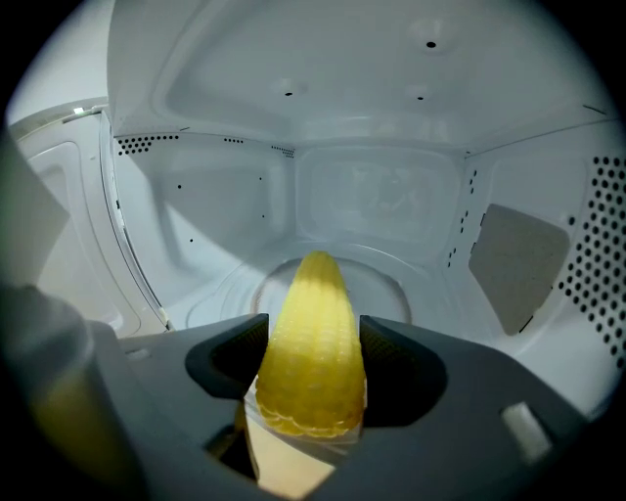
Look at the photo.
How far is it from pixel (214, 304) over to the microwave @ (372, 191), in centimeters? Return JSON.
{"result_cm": 26.1}

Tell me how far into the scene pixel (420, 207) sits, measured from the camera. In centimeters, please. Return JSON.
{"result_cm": 18.8}

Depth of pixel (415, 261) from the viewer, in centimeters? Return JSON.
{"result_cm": 20.1}

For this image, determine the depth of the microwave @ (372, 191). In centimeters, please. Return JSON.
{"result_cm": 21.5}

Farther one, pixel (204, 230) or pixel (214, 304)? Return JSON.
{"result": "pixel (204, 230)"}

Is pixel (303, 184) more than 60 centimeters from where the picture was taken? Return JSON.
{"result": false}

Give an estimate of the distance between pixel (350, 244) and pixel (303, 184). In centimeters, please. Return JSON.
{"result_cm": 14.1}

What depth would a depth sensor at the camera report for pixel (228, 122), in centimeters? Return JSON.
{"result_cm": 11.6}

